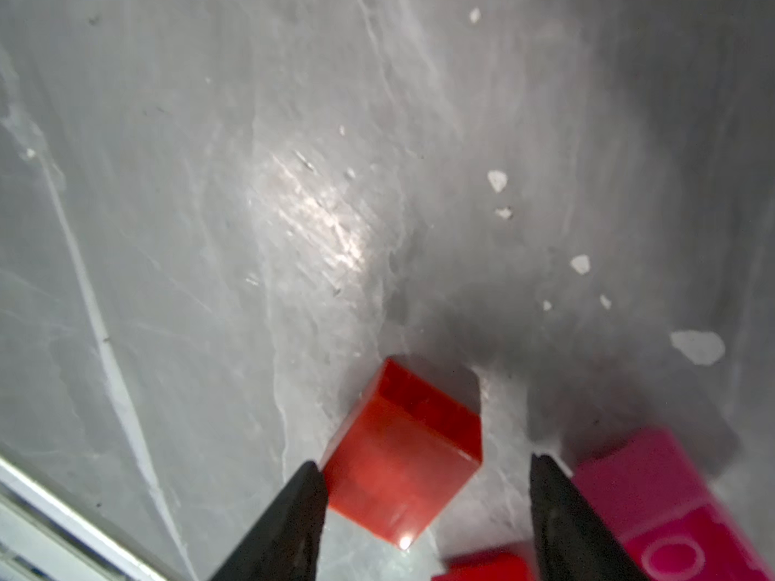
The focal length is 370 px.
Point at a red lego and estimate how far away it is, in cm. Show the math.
Position in the image: (402, 456)
Endpoints: (358, 524), (444, 394)
Size in the image = √((444 - 358)² + (524 - 394)²) = 156 px
Physical size ≈ 3.9 cm
Depth = focal length × physical size / size in the image = 370 × 3.9 / 156 = 9.2 cm
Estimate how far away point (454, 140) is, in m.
0.080
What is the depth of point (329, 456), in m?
0.094
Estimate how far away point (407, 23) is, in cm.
7.4
